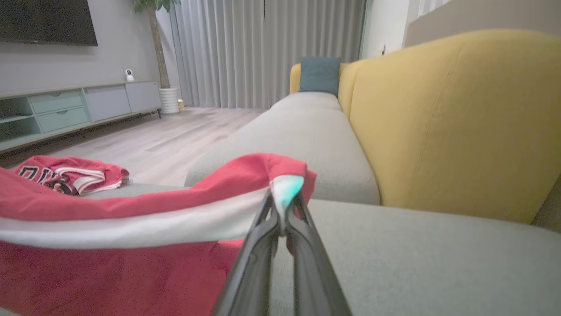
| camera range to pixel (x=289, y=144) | 71.9 cm. |
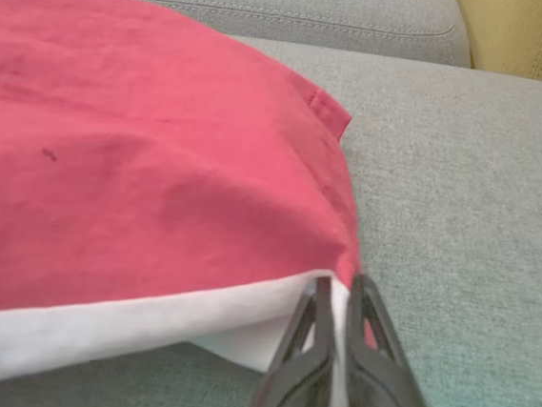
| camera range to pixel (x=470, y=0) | 56.4 cm. |
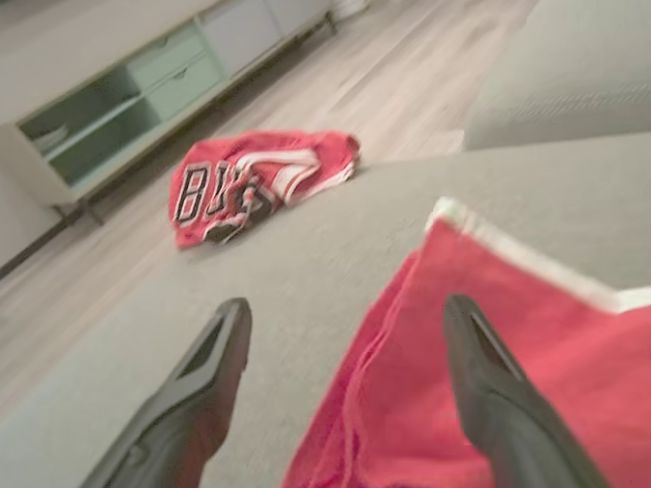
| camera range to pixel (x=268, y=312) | 33.0 cm. |
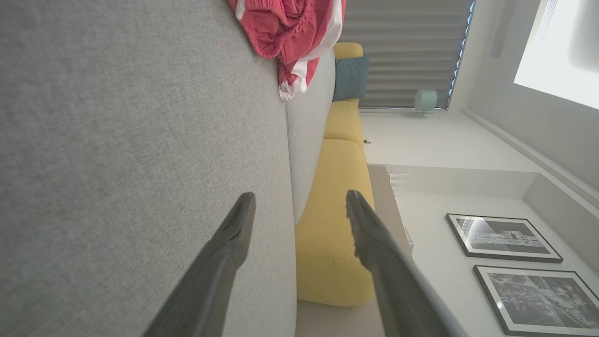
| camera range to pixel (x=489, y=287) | 129.0 cm. |
